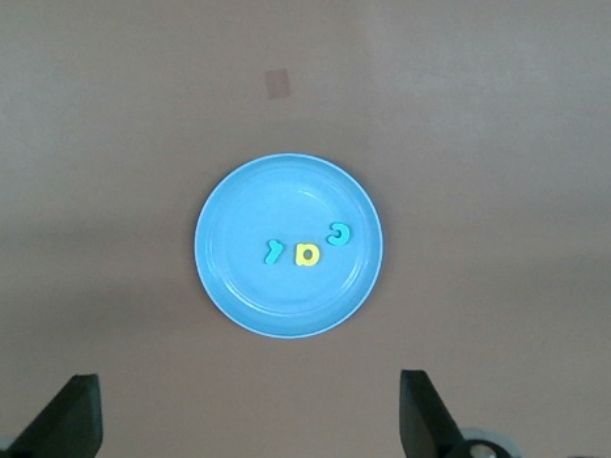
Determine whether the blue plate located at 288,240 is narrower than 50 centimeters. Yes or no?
Yes.
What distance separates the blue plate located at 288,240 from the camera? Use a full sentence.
The blue plate located at 288,240 has a depth from the camera of 55.2 centimeters.
